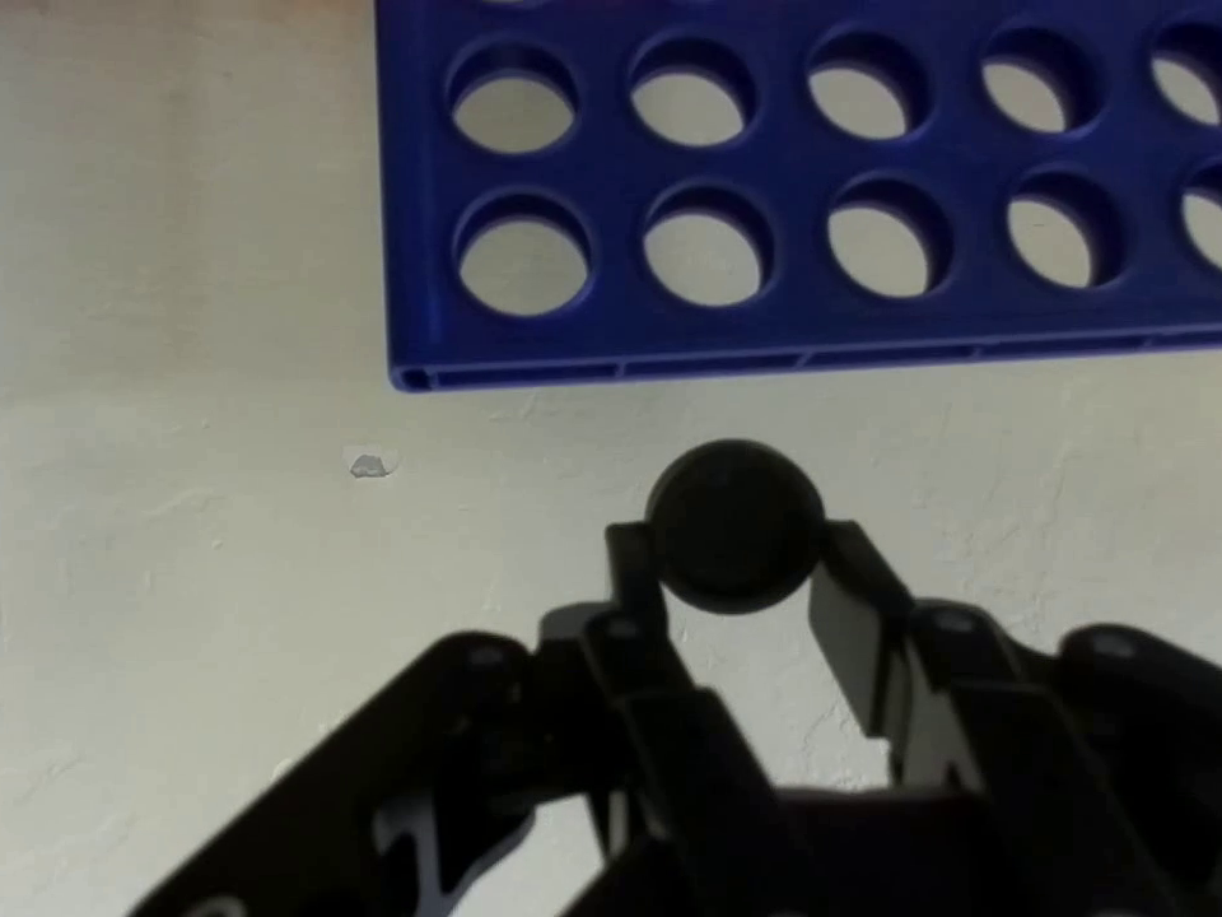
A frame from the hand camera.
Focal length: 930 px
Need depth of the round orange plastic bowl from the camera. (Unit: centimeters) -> No round orange plastic bowl in this image
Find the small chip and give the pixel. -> (369, 466)
